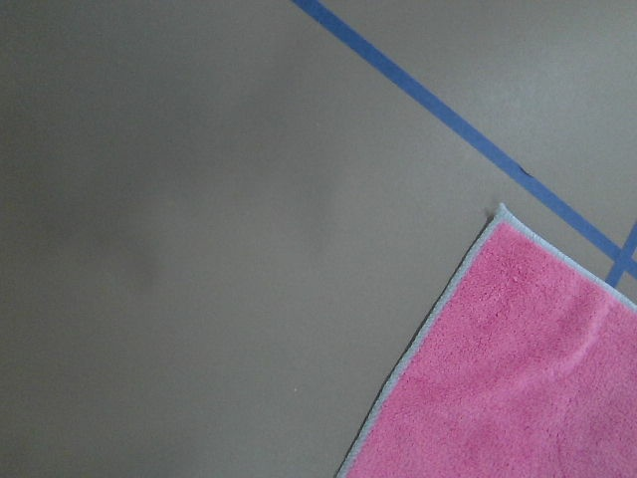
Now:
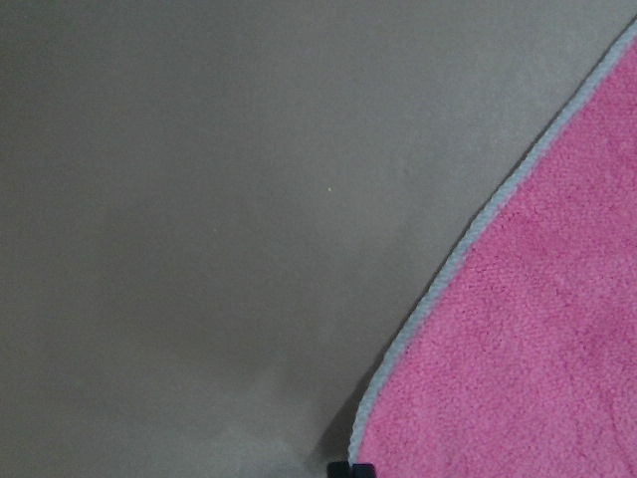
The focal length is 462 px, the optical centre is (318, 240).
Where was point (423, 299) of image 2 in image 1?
[356, 442]
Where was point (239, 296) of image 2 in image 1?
[238, 461]
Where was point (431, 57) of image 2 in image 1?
[346, 288]
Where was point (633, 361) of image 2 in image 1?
[499, 458]
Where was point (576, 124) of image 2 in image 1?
[446, 313]
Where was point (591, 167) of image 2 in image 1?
[459, 338]
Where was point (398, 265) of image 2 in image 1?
[337, 424]
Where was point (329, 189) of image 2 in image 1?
[289, 384]
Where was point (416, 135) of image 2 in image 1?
[341, 340]
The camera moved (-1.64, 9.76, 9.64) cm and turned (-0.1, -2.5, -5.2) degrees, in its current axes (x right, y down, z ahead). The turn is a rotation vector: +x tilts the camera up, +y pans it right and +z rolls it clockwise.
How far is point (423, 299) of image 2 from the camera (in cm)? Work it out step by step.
In image 1: (356, 442)
Lens distortion: small
Corrected for the turn = (356, 442) rotated by (0.1, 2.5, 5.2) degrees = (358, 445)
Shift in y = 445 - 299 = 146 px
Pixels from centre = 445 - 240 = 205 px
Depth = (focal length * move down - pixels from centre * move ahead) / shift = (462 * 9.76 - 205 * 9.64) / 146 = (4509.12 - 1976.2) / 146 = 2532.92 / 146 = 17.3 cm
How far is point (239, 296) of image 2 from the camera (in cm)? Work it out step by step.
In image 1: (238, 461)
Lens distortion: small
Corrected for the turn = (238, 461) rotated by (0.1, 2.5, 5.2) degrees = (239, 451)
Shift in y = 451 - 296 = 155 px
Pixels from centre = 451 - 240 = 211 px
Depth = (focal length * move down - pixels from centre * move ahead) / shift = (462 * 9.76 - 211 * 9.64) / 155 = (4509.12 - 2034.04) / 155 = 2475.08 / 155 = 16.0 cm
